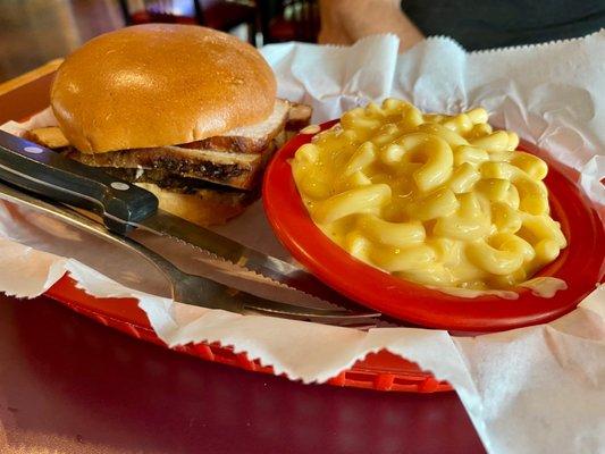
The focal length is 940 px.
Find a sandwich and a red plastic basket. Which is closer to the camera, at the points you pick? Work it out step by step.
Sandwich: pixel (173, 115), depth ≈ 44.1 cm
Red plastic basket: pixel (141, 329), depth ≈ 38.6 cm
Compare the depths: 38.6 < 44.1
Closer: red plastic basket
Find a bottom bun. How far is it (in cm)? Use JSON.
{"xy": [201, 204], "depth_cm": 46.7}
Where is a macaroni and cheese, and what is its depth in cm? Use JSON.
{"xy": [430, 196], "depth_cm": 39.8}
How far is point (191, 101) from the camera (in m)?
0.445
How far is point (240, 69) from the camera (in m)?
0.471
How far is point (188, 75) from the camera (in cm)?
45.2
